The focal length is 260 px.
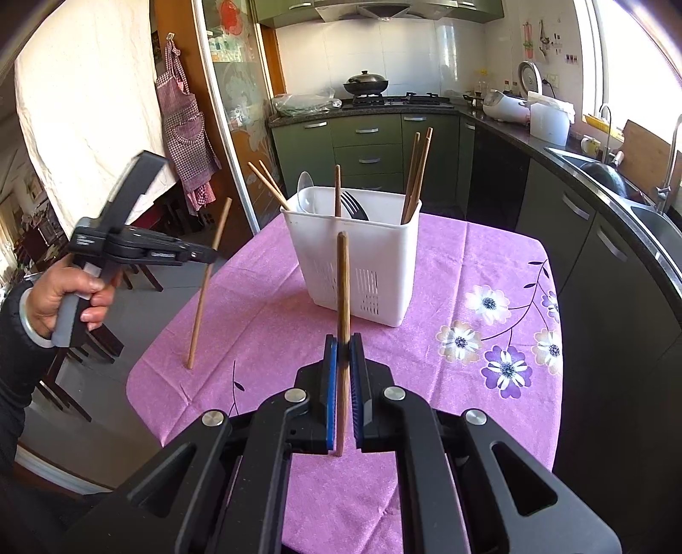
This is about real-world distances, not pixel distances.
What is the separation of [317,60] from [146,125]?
1.466 metres

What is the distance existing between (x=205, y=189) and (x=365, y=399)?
154.6cm

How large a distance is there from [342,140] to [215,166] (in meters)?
0.848

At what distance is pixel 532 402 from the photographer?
220mm

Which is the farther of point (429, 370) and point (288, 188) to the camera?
point (288, 188)

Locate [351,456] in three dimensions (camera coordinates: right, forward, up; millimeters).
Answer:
(13, 223, -177)

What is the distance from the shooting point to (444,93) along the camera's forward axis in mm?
1629

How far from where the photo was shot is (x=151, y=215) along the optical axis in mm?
1524

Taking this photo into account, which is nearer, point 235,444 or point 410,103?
point 235,444

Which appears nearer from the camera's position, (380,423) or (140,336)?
(380,423)

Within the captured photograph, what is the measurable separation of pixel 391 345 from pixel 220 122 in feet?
4.171

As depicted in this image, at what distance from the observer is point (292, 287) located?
0.415 meters

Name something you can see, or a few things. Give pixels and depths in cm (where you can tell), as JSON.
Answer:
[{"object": "chopsticks", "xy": [420, 175], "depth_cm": 23.2}, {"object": "dark chopstick", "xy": [343, 281]}]

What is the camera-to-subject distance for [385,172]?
172.2cm

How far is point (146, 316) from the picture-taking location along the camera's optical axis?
1.458 metres

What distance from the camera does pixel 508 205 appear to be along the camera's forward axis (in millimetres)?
974

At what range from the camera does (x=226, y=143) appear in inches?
42.97

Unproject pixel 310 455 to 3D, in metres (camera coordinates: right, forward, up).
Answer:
(-0.030, 0.228, -0.181)
